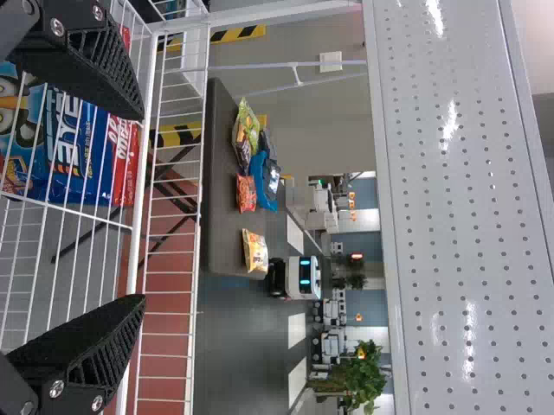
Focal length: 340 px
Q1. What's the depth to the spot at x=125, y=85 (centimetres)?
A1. It's about 13.8cm away.

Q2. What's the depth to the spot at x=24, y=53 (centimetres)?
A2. It's about 10.6cm away.

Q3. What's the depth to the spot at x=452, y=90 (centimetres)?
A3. It's about 43.3cm away.

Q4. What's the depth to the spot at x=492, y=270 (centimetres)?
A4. It's about 37.4cm away.

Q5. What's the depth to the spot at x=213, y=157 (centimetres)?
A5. It's about 129.0cm away.

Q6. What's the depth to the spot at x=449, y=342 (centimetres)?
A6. It's about 36.3cm away.

